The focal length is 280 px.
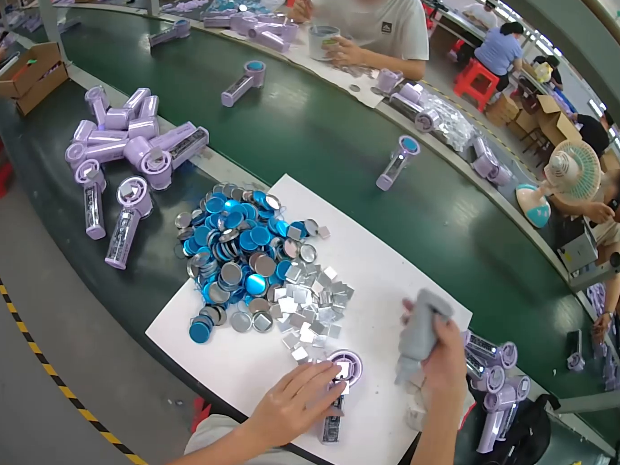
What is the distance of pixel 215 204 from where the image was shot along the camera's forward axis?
43.0cm

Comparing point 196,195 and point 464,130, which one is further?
point 464,130

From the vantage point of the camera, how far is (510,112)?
2033 millimetres

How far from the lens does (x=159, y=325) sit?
359mm

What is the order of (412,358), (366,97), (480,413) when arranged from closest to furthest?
1. (412,358)
2. (480,413)
3. (366,97)

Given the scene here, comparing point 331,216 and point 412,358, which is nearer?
point 412,358

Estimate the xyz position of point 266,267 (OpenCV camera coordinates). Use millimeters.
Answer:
(-67, 53, 418)

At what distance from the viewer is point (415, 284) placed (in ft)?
1.57

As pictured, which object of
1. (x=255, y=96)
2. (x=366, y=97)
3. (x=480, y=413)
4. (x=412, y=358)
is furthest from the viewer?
(x=366, y=97)

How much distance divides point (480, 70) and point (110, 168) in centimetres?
308.5

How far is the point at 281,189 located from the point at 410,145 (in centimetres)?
32.2

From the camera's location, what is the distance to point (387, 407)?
0.39 meters

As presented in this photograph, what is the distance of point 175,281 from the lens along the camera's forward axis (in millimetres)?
395

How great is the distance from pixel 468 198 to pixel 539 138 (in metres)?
2.64

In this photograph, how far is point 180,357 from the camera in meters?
0.35

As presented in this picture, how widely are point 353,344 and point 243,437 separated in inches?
8.87

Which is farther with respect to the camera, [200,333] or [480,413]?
[480,413]

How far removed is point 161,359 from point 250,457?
196 mm

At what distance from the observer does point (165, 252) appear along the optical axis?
410mm

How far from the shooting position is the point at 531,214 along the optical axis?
0.67 m

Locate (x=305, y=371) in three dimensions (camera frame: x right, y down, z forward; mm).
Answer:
(-5, 178, 324)

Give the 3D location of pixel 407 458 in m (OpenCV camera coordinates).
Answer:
(0.177, 0.393, 0.338)

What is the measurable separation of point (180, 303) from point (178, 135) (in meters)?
0.31
